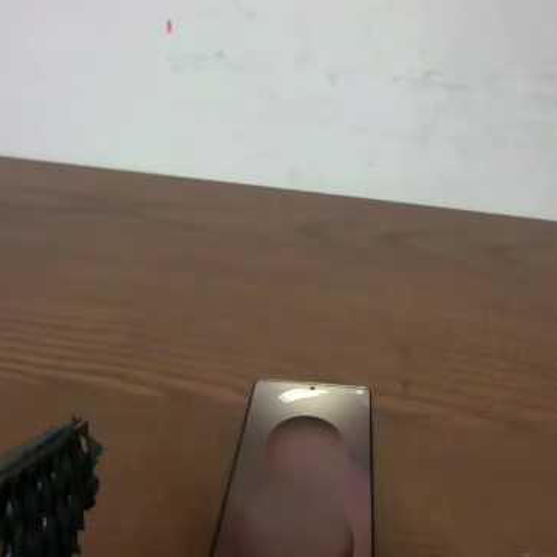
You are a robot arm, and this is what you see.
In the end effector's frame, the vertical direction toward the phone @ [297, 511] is down.
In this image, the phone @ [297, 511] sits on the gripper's left.
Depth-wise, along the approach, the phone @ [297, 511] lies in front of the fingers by 4.3 in.
